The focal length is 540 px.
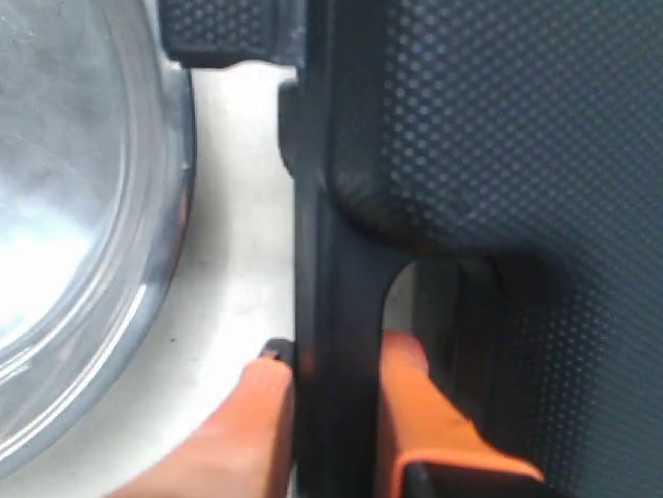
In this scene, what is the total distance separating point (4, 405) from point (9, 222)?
5.6 cm

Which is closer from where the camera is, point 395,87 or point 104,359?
point 395,87

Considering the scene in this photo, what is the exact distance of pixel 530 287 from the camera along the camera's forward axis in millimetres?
86

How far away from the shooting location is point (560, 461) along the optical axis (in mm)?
92

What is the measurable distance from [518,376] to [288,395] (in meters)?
0.04

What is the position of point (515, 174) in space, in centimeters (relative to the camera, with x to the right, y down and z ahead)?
(2.6, -1.0, 7.5)

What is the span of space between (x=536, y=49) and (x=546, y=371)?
0.05m

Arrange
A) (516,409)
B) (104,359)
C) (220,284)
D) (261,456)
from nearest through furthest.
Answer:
(261,456) < (516,409) < (104,359) < (220,284)

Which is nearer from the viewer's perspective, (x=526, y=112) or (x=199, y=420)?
(x=526, y=112)

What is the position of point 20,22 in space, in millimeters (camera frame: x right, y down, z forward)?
(-89, -65, 155)

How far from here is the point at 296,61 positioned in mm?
82

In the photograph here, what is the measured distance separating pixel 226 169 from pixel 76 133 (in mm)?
46

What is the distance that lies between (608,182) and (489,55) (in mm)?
26

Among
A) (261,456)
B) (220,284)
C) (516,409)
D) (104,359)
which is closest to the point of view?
(261,456)

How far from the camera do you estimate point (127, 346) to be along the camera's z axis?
148mm

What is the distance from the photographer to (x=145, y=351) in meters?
0.19

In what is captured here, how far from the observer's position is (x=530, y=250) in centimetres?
7.9

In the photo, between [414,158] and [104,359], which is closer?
[414,158]

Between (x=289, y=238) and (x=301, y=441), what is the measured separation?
0.359ft

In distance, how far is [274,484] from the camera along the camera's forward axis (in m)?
0.07

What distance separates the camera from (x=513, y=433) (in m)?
0.10

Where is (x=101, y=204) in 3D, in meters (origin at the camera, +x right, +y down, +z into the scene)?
(-0.072, -0.014, 0.172)

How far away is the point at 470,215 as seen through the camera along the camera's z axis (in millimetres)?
75
